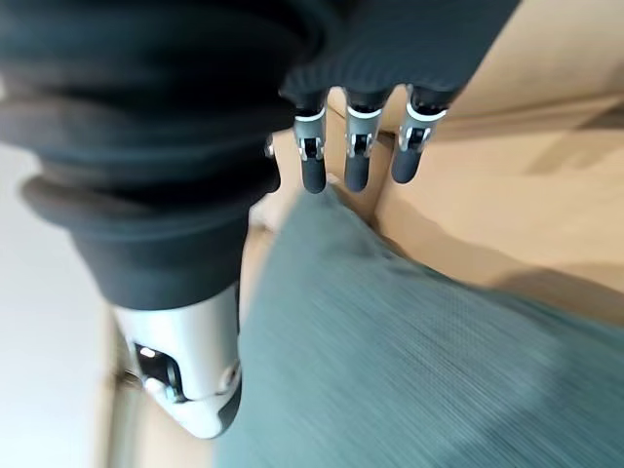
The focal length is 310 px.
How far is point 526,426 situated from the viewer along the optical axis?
0.440ft

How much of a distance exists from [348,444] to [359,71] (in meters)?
0.18

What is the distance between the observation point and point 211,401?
90 mm

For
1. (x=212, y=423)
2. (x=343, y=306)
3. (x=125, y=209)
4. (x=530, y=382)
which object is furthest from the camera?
(x=343, y=306)

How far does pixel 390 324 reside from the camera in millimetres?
199

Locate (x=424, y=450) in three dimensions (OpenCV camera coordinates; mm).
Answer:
(60, 96, 147)

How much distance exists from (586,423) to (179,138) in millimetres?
181

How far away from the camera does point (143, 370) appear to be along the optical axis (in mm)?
79

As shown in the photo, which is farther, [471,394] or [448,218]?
[448,218]

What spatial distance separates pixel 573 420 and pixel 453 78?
15.0cm

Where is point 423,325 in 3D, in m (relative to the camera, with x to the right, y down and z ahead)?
(0.076, 0.046, 0.187)

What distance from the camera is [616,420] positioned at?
121 mm

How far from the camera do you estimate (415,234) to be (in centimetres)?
33.2

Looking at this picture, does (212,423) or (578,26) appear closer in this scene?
(212,423)

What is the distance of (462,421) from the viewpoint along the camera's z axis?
14.6 centimetres

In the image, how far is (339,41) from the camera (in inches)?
2.07

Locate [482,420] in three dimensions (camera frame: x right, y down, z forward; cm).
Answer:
(8.6, 8.0, 14.3)

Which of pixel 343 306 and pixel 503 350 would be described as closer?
pixel 503 350

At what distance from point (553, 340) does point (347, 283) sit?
0.13 meters

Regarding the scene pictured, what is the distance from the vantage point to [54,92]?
4.3 cm

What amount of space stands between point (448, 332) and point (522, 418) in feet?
0.16

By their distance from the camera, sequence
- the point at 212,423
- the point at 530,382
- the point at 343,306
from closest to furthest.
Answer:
the point at 212,423 < the point at 530,382 < the point at 343,306
